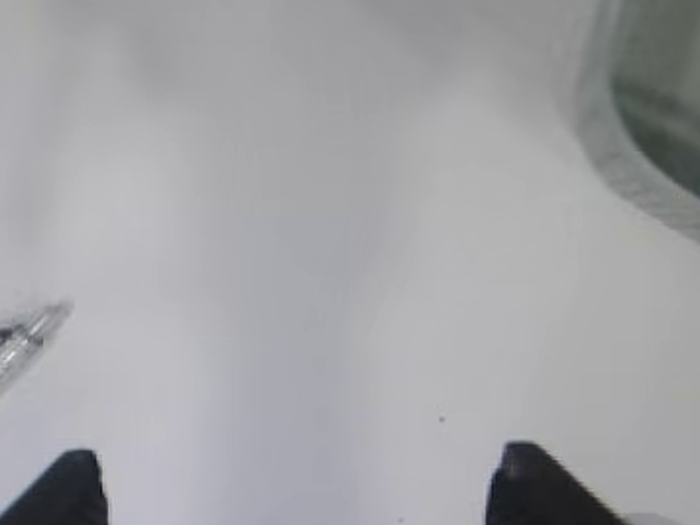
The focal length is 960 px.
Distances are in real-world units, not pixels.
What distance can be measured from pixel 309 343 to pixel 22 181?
11.5 centimetres

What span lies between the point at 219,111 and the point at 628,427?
0.565 feet

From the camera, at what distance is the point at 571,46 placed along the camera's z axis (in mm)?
327

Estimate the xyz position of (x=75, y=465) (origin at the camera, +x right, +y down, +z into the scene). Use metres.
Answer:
(-0.031, 0.023, 0.109)

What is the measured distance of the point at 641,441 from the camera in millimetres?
320

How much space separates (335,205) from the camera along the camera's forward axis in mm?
327

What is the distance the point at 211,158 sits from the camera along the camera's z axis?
12.95 inches

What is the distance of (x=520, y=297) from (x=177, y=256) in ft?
0.381

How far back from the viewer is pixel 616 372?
0.321 metres

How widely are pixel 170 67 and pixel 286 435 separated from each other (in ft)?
0.434

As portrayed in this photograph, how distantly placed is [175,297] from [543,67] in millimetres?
146

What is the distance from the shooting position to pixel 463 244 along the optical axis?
325 millimetres

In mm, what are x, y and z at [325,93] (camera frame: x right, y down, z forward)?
(-8, -58, 329)

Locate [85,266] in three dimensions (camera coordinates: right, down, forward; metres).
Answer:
(-0.091, 0.001, 0.328)

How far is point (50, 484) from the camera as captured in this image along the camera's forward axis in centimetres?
10.3

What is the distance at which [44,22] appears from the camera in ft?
1.094

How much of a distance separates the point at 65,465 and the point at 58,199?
0.235 m

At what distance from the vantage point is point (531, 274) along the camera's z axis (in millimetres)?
324
